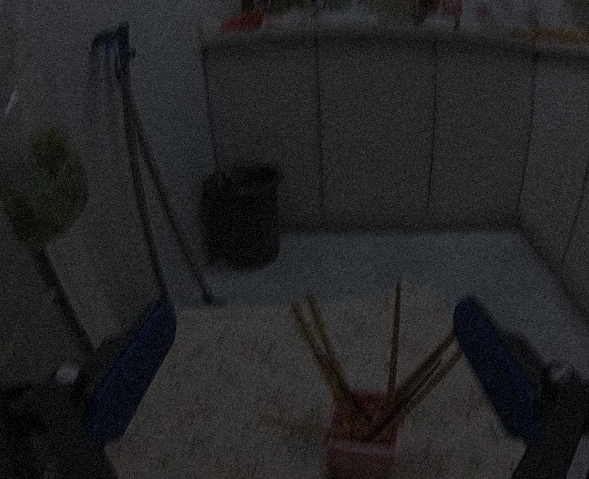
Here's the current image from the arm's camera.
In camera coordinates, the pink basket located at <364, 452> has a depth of 11.3 in.
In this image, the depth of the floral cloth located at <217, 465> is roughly 13.8 in.
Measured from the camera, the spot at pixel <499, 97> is 38.6 in away.
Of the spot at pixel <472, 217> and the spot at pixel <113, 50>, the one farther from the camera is the spot at pixel <472, 217>.
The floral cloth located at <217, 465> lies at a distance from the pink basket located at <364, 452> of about 7.4 in.
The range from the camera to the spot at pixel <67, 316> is 15.8 in.
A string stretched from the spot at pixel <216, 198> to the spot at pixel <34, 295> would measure 29.3 in.
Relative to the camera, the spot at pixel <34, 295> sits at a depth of 13.8 in.
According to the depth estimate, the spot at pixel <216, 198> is 41.7 in from the camera.
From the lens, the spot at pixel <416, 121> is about 42.5 in away.
